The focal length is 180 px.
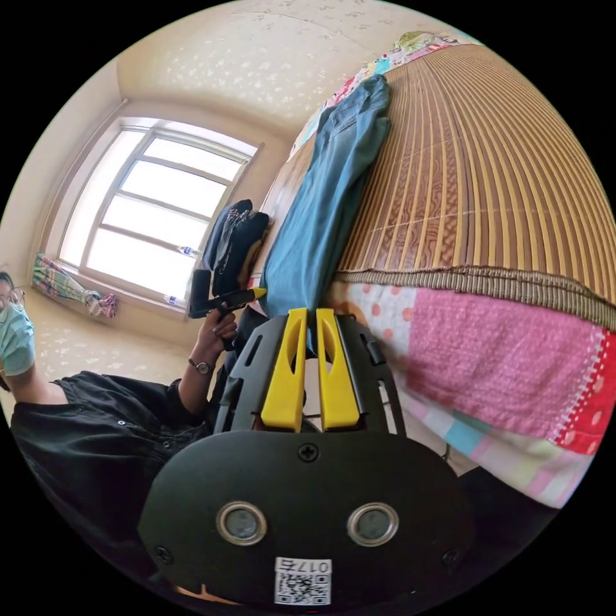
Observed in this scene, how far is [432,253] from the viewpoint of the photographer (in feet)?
0.32

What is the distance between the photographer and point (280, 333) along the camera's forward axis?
97 mm

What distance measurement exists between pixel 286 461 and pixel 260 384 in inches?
1.36

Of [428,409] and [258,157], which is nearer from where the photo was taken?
[428,409]

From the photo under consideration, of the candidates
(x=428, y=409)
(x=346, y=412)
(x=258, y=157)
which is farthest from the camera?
(x=258, y=157)

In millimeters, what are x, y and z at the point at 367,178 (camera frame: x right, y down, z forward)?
(78, -184, 195)

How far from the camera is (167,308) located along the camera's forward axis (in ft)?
4.50

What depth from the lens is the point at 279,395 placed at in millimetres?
67

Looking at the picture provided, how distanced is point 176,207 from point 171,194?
0.641 ft

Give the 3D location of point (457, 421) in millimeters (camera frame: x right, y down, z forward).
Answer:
(122, 88, 103)

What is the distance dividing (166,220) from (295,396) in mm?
2159

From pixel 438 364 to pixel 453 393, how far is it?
2.2 cm

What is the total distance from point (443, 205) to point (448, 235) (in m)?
0.03

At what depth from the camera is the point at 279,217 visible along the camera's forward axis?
20.69 inches

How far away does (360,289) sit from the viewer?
15.5 centimetres

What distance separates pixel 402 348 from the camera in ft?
0.38

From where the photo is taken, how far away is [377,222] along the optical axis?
155 mm

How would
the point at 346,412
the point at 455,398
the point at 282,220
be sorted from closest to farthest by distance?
the point at 346,412 < the point at 455,398 < the point at 282,220

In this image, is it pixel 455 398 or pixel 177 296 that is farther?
pixel 177 296

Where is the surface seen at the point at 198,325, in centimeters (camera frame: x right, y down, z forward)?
(-106.6, 9.6, 153.5)

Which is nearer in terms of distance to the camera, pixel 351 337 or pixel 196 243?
pixel 351 337

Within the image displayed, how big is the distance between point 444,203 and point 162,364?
5.484 feet

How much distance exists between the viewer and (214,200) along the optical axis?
1.51 metres
